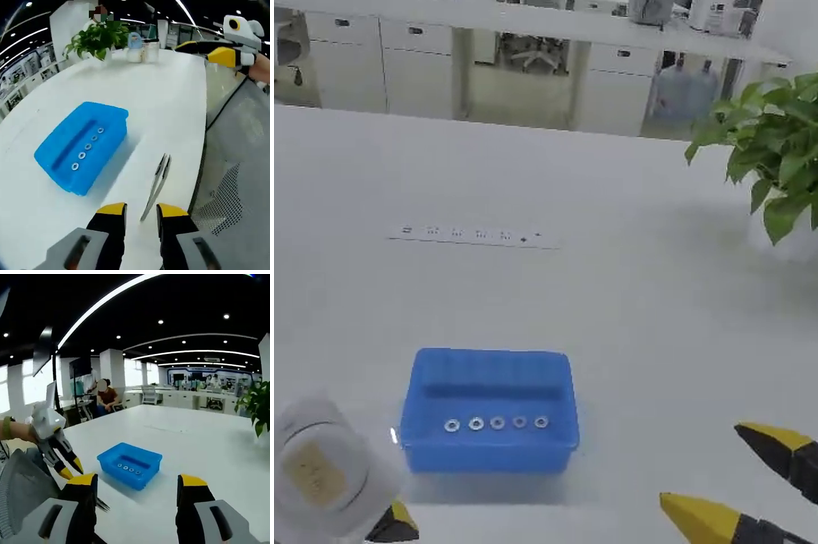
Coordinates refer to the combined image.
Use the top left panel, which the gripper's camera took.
Work out how far point (60, 62) is from the tweezers located at (157, 174). Round it.
It comes to 321 centimetres.
Work out how far point (188, 100) is from point (113, 172). Round it.
It comes to 30 centimetres.
Work out how far point (184, 136) is from point (162, 72). Round it.
It comes to 41 centimetres.
